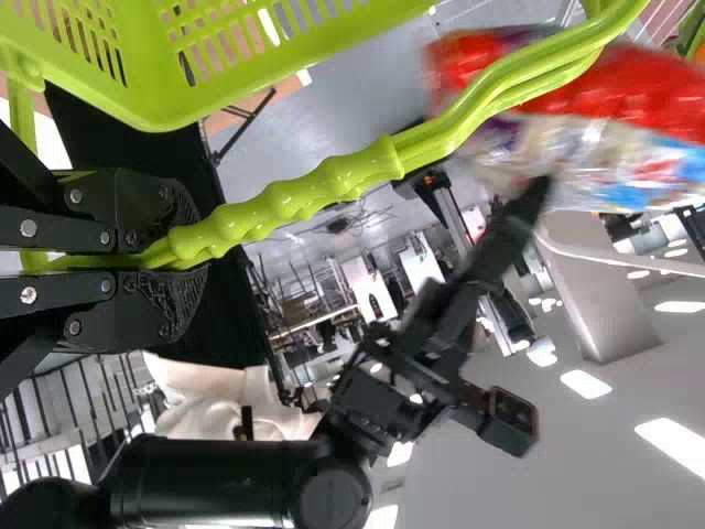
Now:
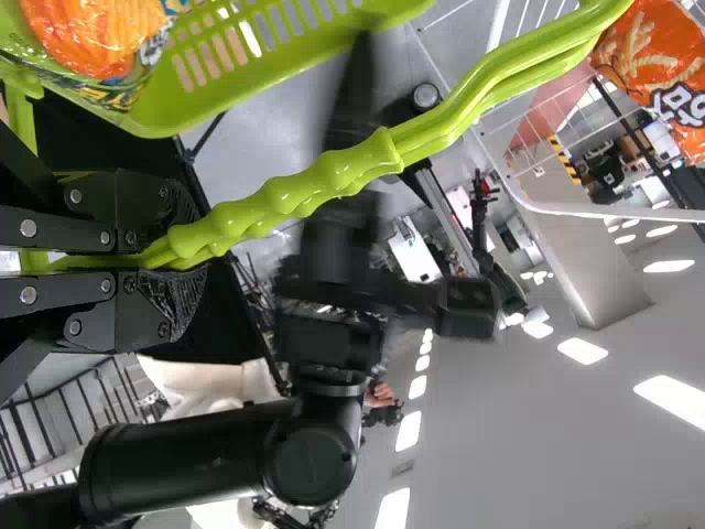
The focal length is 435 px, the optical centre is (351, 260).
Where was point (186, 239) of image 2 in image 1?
moved
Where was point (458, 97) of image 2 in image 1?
moved
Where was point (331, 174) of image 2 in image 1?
moved
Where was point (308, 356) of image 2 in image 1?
moved
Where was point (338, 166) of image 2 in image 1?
moved
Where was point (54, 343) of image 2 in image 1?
on the gripper
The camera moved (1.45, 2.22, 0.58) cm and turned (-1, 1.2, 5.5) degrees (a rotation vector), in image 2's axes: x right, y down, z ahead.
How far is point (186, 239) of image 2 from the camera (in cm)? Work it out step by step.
In image 1: it moved, so can't triangulate
Depth by eye ≈ 17.8 cm
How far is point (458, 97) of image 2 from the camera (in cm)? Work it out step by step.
In image 1: it moved, so can't triangulate
Depth by eye ≈ 16.8 cm
